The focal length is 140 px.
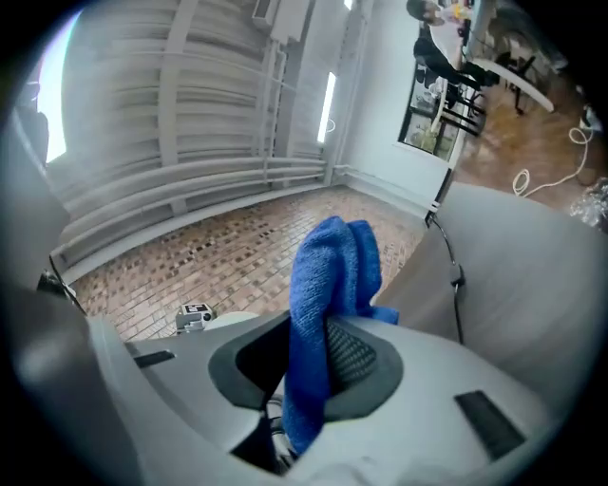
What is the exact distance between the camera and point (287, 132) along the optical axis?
193.8 cm

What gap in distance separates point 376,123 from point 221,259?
386.5 cm

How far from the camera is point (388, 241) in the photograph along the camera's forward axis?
1.547 m

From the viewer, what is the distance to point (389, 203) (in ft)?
10.033

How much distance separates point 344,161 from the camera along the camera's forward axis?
325.0 centimetres

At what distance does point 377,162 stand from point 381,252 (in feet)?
8.582

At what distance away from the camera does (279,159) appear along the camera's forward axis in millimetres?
1919

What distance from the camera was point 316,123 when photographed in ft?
8.267

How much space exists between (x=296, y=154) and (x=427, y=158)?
9.096 feet

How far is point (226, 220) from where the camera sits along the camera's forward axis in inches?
53.01

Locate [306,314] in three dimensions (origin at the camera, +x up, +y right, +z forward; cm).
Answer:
(-5.1, 0.1, 9.2)

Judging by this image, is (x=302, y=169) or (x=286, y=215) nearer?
(x=286, y=215)

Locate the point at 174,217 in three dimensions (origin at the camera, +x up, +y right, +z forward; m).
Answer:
(0.253, -1.407, 1.225)

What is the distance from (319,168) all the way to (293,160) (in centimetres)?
90.1

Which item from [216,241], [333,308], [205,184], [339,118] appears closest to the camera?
[333,308]

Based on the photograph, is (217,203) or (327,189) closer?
(217,203)

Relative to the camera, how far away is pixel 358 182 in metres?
3.322

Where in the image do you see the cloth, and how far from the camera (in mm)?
[327,276], 98 mm
